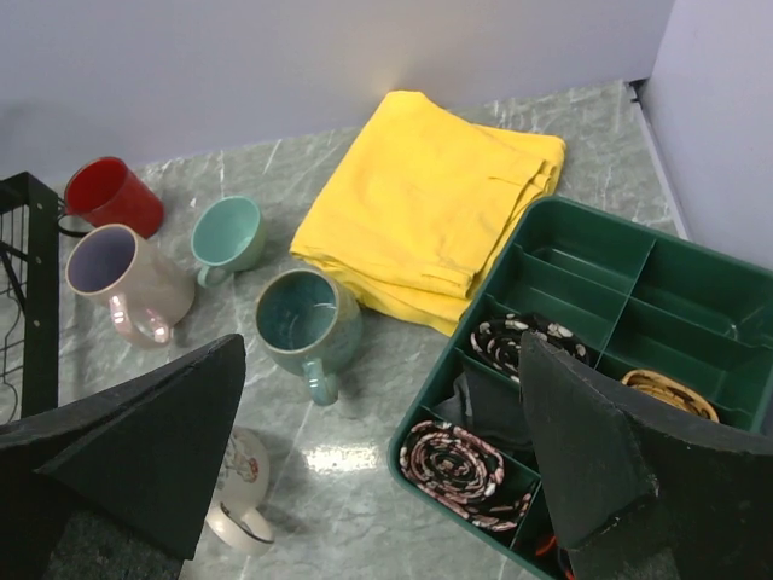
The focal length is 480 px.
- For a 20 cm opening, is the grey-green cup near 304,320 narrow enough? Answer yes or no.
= Yes
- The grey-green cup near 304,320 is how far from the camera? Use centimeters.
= 53.6
